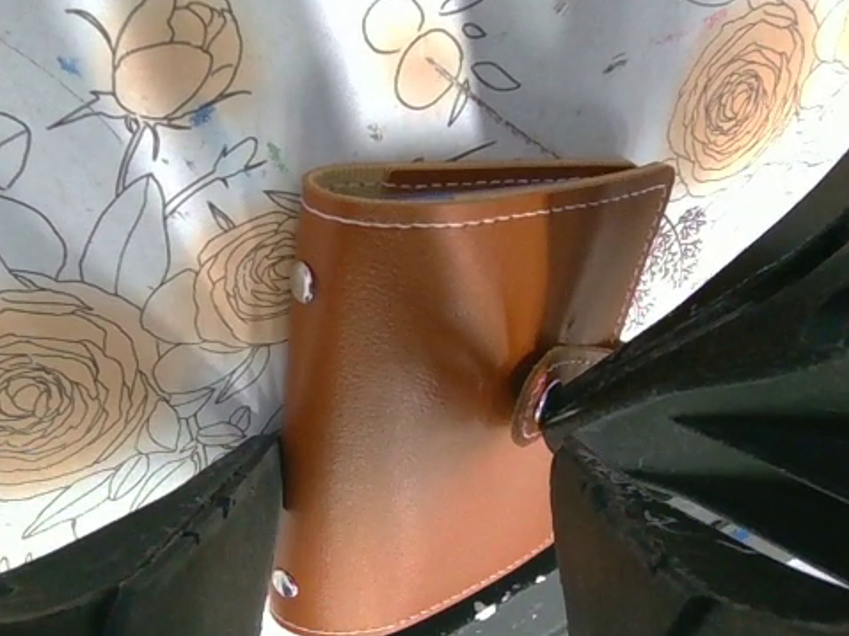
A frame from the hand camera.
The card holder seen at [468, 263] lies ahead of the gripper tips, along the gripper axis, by 0.9 centimetres.
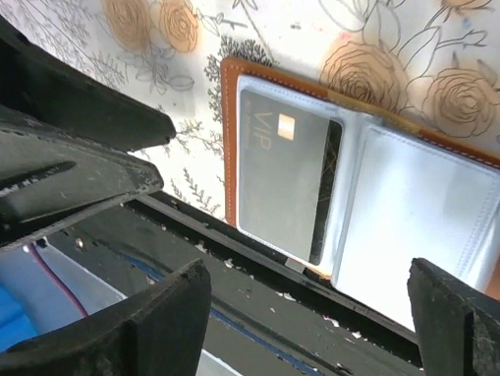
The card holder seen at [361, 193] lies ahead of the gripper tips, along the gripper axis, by 4.7 centimetres.
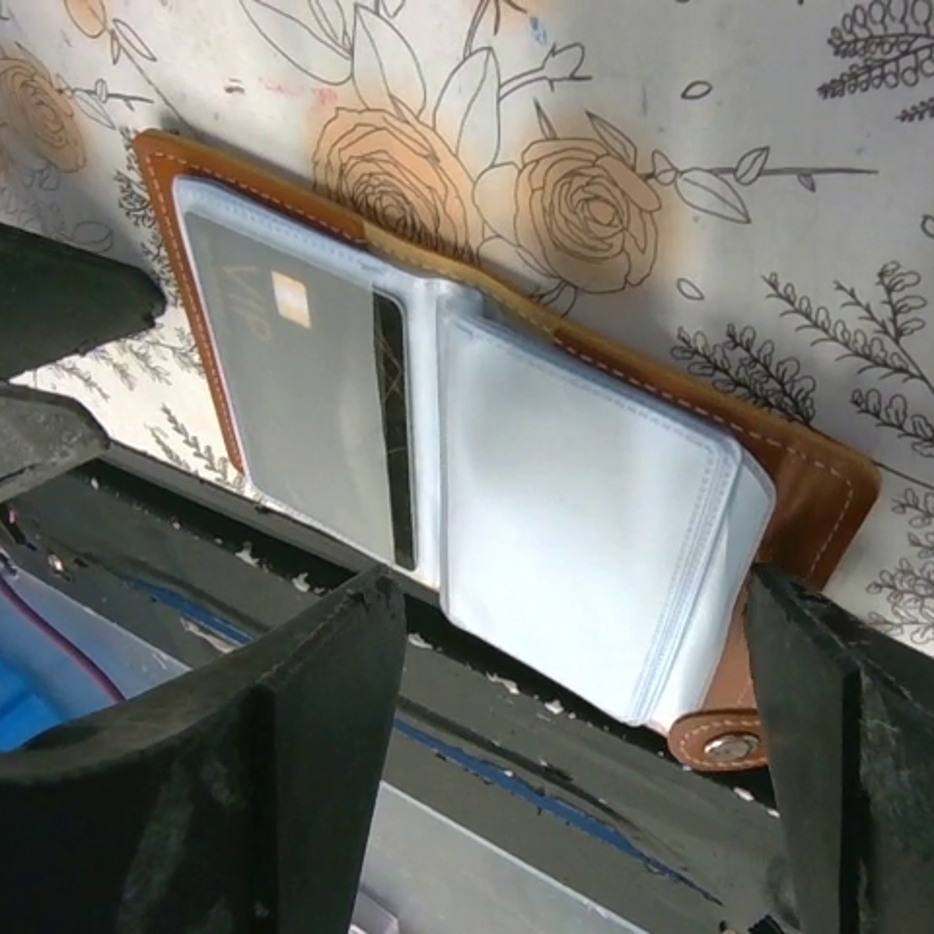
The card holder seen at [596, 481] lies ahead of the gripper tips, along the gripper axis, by 1.5 centimetres.
